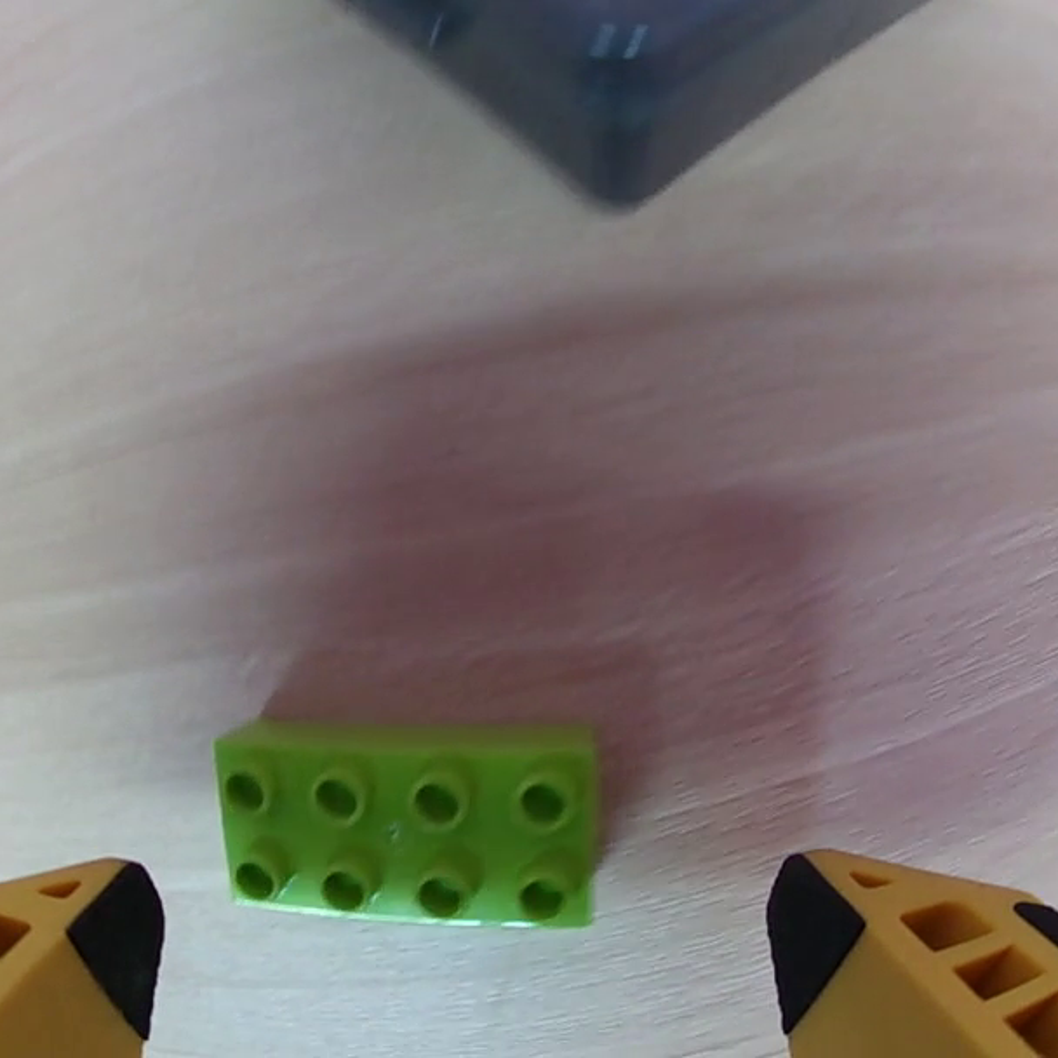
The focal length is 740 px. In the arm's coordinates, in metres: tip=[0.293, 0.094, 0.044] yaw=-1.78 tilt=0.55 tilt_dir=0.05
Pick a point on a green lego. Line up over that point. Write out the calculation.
Green lego: pixel (409, 823)
Spot straight below the gripper: (485, 870)
Error right in the picture ≈ -0.012 m
Error up in the picture ≈ 0.007 m
Picture right, in the arm's axes = (cos(yaw), sin(yaw)) = (cos(-1.78), sin(-1.78)) = (-0.208, -0.978)
Picture up, in the arm's axes = (-sin(yaw), cos(yaw)) = (0.978, -0.208)
Move = error right × picture right + error up × picture up = -0.012 × (-0.208, -0.978) + 0.007 × (0.978, -0.208) = (0.009, 0.010) m
Target = tip + move = (0.293, 0.094) + (0.009, 0.010) = (0.302, 0.104) m
Distance to move = √(0.009² + 0.010²) = 0.013 m
Lined up to begin with (within 0.02 m)? 0.013 < 0.02, so yes
